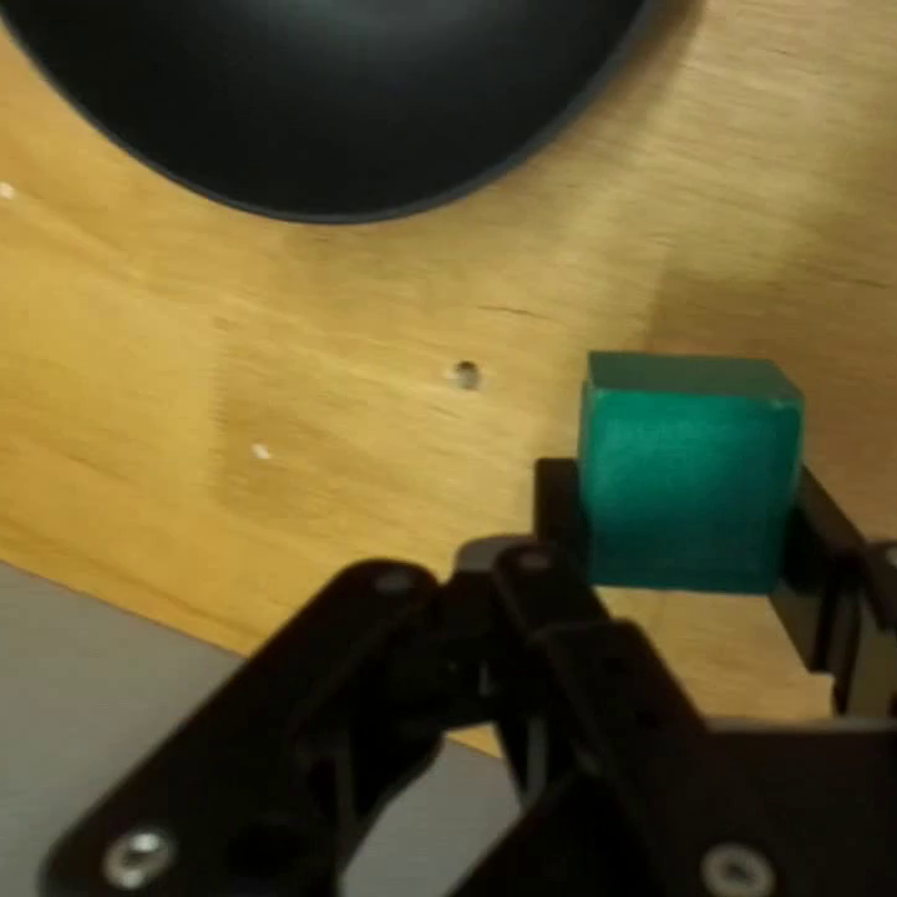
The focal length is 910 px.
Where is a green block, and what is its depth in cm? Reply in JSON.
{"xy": [692, 419], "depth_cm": 14.4}
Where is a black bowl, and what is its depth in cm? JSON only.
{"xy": [333, 110], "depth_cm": 23.9}
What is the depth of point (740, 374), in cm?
15.8
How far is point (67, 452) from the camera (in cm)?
35.3
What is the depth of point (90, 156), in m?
0.29
